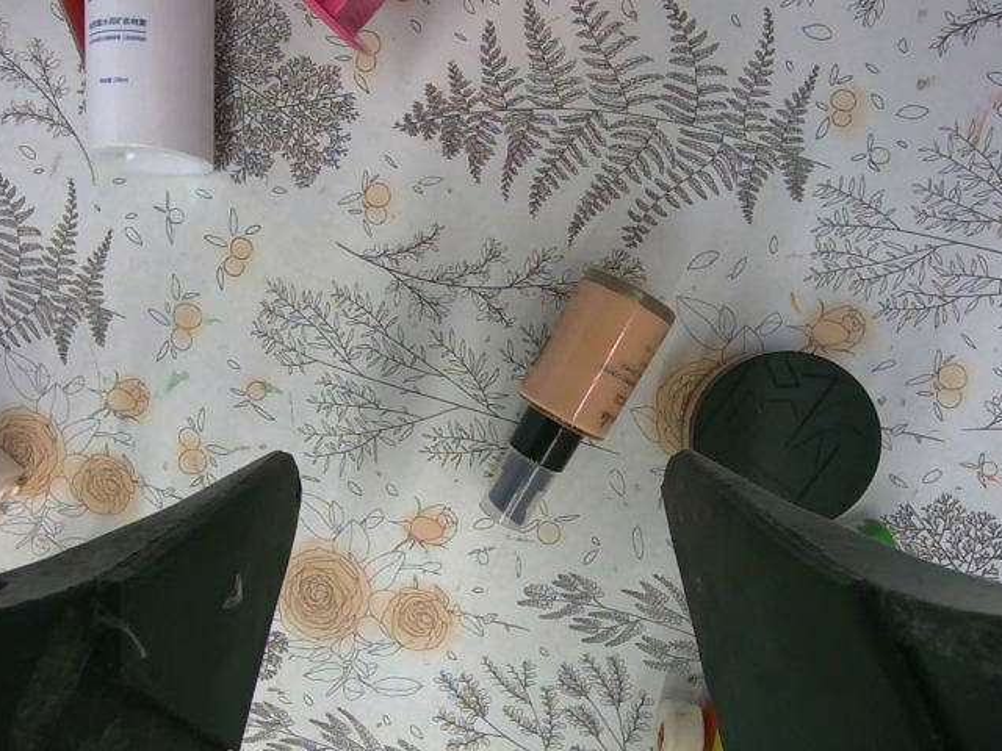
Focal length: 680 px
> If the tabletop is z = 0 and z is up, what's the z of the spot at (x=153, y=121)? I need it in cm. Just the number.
3.9
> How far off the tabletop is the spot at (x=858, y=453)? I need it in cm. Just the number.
2.8
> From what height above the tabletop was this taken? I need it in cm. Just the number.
26.6
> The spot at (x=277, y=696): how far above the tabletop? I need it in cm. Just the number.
0.0
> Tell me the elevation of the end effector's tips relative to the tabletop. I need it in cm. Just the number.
11.9
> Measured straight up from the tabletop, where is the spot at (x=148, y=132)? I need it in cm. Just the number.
4.0
